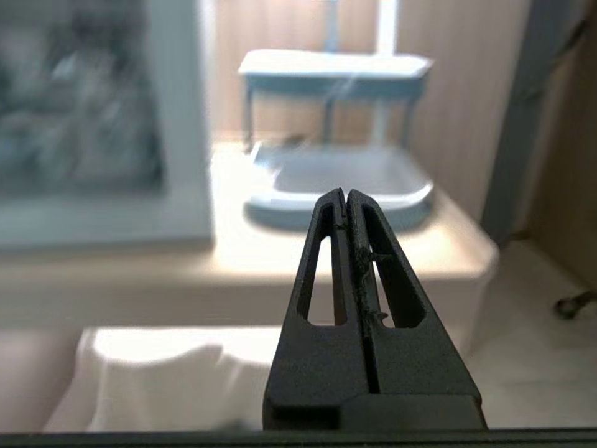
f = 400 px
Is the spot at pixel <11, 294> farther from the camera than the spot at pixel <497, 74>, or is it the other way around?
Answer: spot at pixel <497, 74>
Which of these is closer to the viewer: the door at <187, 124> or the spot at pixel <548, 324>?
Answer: door at <187, 124>
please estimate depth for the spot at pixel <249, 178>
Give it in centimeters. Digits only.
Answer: 71.3
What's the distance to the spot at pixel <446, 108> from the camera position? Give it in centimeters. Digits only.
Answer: 112.8
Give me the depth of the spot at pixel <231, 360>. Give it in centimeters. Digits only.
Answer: 75.5
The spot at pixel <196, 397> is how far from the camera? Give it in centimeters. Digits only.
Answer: 77.7
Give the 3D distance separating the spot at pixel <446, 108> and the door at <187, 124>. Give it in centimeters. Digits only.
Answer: 84.1
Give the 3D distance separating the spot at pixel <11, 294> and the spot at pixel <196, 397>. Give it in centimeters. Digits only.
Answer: 38.2
